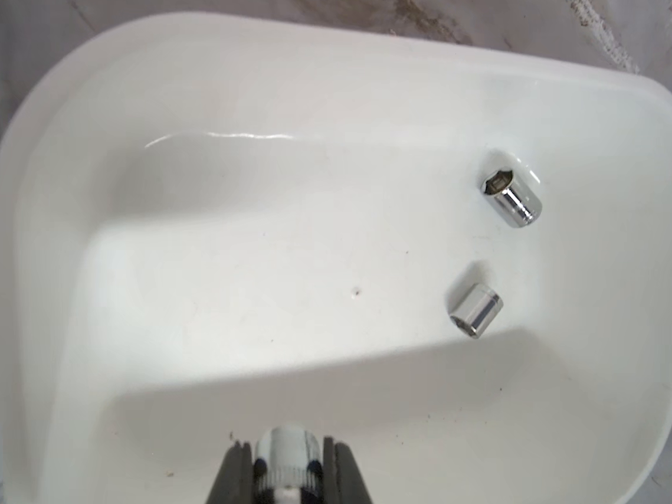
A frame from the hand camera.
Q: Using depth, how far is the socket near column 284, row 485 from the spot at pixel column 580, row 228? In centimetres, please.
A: 19.4 centimetres.
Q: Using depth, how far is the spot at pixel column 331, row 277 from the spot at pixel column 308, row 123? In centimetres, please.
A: 6.3 centimetres.
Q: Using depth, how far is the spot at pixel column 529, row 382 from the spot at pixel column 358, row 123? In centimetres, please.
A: 16.3 centimetres.
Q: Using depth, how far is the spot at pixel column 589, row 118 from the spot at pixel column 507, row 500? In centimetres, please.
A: 14.9 centimetres.
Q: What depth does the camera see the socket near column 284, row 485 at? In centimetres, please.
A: 7.7 centimetres.
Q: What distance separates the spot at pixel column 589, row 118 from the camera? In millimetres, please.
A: 169 millimetres.
